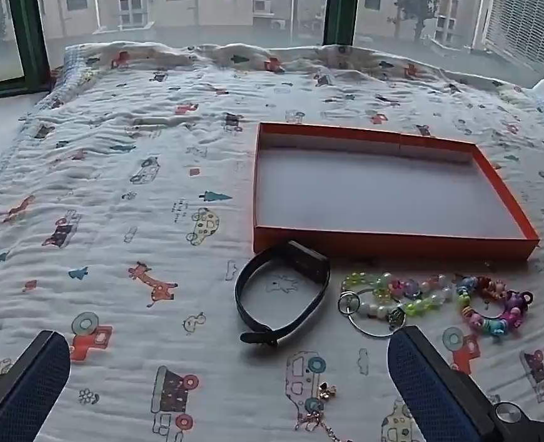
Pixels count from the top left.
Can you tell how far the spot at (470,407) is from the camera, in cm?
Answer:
~7.1 cm
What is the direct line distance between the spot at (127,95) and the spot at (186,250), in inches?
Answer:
~13.9 in
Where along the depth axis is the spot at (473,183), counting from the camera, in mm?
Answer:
~444 mm
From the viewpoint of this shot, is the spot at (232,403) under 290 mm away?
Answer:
Yes
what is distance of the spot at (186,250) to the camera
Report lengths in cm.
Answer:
~33.1 cm
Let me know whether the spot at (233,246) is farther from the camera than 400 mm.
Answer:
No
